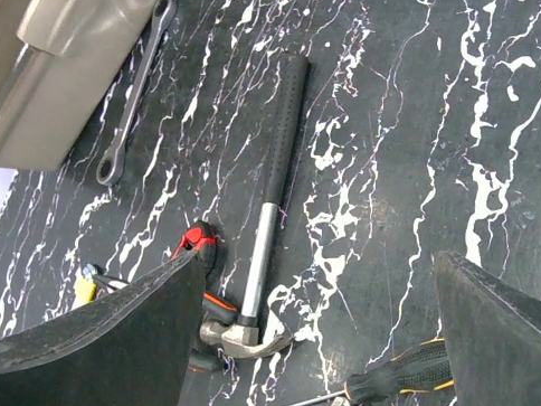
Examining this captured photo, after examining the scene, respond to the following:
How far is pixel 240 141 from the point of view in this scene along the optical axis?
0.441 m

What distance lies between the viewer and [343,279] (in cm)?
33.2

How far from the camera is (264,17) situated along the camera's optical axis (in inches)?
18.22

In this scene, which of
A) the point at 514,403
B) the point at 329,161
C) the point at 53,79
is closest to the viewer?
the point at 514,403

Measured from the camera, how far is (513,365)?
0.084 meters

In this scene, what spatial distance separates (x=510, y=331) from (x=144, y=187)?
47.4cm

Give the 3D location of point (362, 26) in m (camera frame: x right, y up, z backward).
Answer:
(0.074, 0.141, -0.378)

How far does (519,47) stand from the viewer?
286 mm

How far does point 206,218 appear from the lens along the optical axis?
446 millimetres

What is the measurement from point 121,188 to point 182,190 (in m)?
0.109

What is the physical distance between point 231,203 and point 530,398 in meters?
0.360

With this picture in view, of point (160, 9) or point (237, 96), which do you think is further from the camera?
point (160, 9)

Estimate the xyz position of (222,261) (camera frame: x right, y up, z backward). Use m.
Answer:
(-0.039, -0.049, -0.417)

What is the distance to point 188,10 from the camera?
21.98 inches

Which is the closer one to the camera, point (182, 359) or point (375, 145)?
point (182, 359)

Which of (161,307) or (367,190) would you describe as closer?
(161,307)

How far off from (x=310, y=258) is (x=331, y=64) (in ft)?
0.521

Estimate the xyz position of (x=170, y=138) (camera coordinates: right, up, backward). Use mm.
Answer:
(-102, 67, -516)

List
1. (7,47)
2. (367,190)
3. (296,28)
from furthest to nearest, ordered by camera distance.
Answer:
(7,47)
(296,28)
(367,190)

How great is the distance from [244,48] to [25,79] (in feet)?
0.869

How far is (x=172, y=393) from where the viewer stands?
12.2 centimetres

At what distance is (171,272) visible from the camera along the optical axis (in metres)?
0.124

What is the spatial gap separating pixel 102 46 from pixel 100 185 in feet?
0.539
